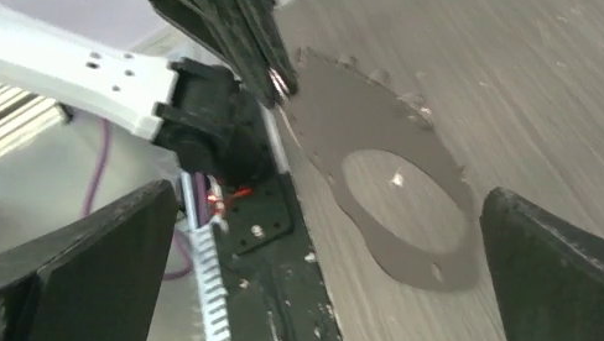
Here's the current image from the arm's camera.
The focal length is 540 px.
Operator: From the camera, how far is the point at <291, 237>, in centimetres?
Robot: 53.5 centimetres
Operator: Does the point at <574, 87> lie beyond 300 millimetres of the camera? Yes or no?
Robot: yes
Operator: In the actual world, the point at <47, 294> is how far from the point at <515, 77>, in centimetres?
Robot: 48.9 centimetres
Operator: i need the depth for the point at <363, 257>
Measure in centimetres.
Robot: 48.9 centimetres
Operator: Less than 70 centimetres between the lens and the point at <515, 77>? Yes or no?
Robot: yes
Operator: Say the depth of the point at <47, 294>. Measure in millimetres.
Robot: 91 millimetres
